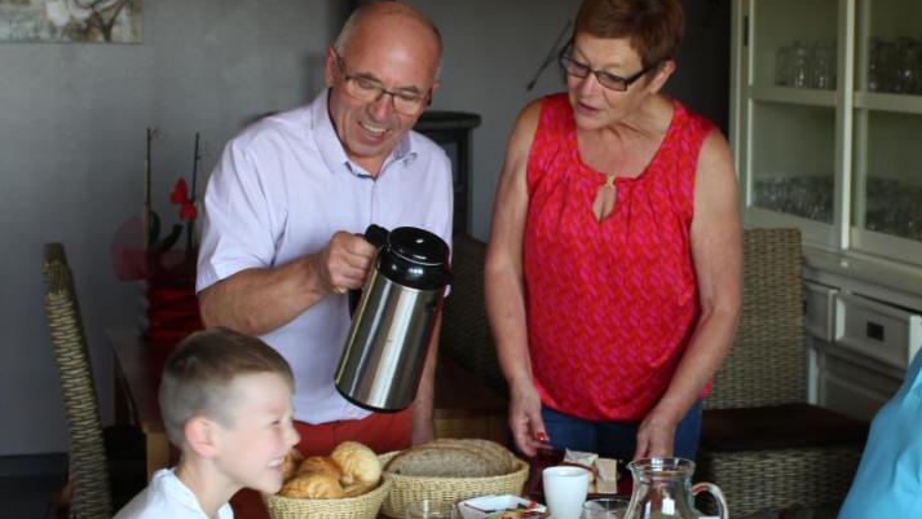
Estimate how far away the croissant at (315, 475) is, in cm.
219.9
